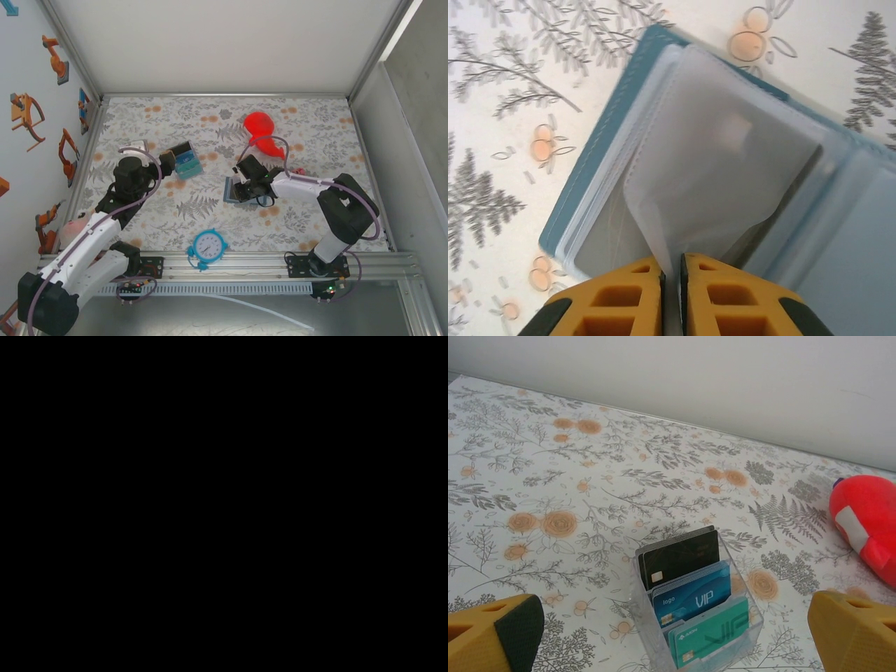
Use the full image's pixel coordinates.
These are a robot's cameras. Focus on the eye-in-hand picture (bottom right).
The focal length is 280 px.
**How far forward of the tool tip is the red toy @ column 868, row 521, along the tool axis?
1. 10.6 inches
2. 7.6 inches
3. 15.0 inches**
1

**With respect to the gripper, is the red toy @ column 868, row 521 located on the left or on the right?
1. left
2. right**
2

